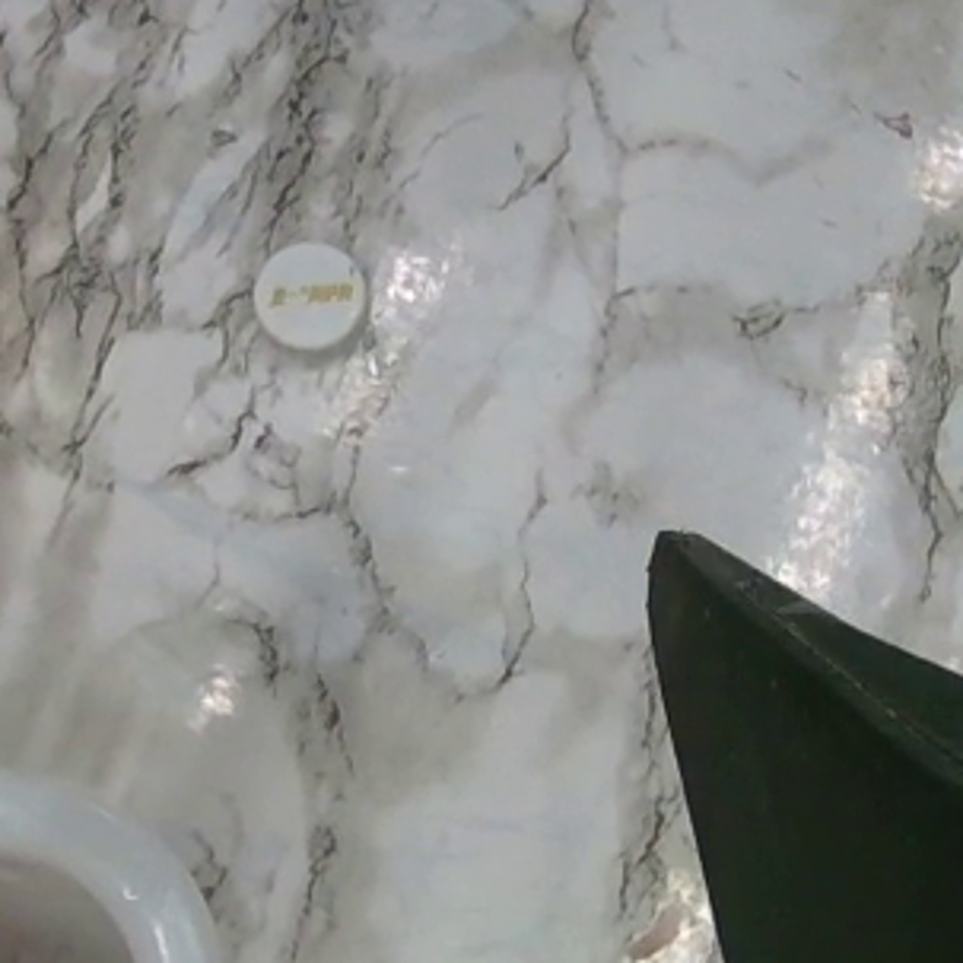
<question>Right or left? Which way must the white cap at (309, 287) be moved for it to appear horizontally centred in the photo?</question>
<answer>right</answer>
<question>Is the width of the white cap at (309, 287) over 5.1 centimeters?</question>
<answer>no</answer>
